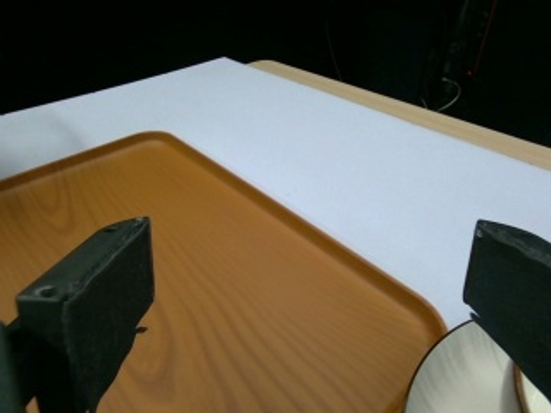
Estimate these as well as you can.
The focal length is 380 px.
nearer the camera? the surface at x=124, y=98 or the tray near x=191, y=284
tray near x=191, y=284

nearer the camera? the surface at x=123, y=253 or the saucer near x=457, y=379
surface at x=123, y=253

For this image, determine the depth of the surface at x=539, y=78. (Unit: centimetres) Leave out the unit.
129.3

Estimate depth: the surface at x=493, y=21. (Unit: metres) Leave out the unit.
1.498

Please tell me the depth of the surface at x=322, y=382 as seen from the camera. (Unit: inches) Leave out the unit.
7.9

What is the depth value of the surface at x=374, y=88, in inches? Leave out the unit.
60.1

